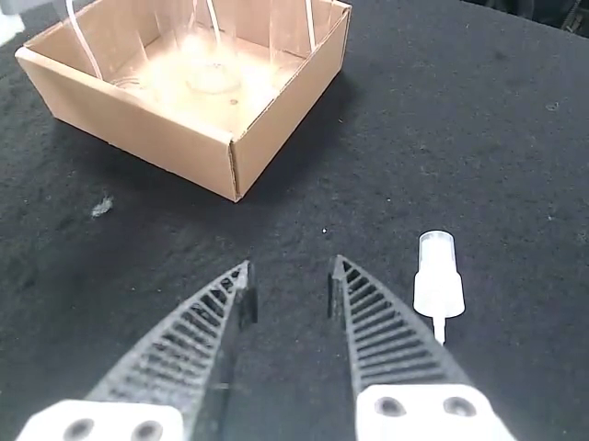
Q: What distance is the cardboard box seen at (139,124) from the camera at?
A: 23.7cm.
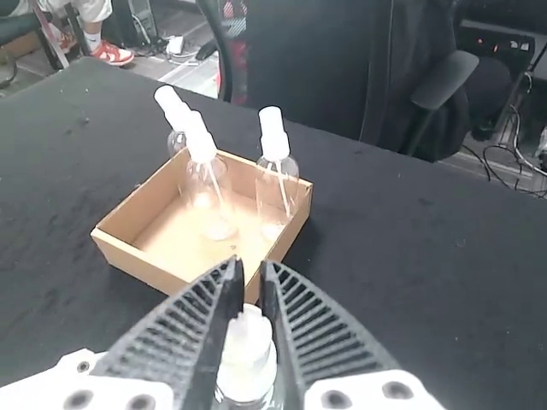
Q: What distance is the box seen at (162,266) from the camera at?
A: 31.1cm.
